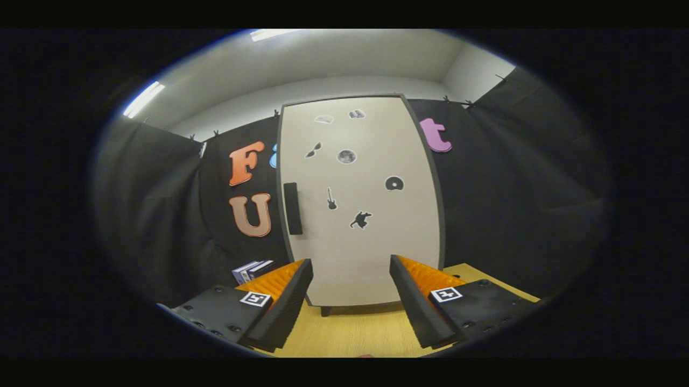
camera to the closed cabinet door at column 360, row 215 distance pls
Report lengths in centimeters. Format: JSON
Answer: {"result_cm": 46.6}
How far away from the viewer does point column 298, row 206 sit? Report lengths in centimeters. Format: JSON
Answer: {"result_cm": 46.2}
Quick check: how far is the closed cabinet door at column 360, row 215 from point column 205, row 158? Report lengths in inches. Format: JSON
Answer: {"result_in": 58.0}
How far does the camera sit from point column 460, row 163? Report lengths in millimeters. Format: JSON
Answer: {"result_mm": 932}
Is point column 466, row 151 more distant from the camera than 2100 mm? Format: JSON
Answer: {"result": false}
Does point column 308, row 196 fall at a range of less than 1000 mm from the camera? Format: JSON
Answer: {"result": true}
